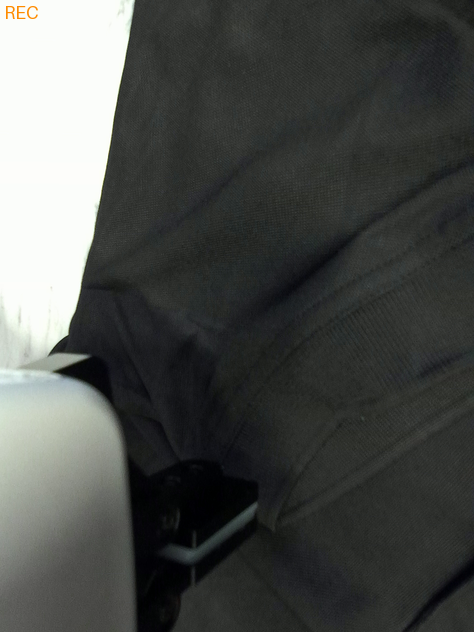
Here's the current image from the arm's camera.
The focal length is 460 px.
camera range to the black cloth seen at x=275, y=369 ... 157 millimetres
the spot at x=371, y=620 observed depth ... 157 millimetres
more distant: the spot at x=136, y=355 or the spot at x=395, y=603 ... The spot at x=136, y=355
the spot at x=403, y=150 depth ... 130 millimetres
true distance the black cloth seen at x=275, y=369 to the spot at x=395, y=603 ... 87 millimetres
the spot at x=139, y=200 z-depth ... 187 millimetres
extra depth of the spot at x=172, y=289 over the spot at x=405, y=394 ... 52 millimetres
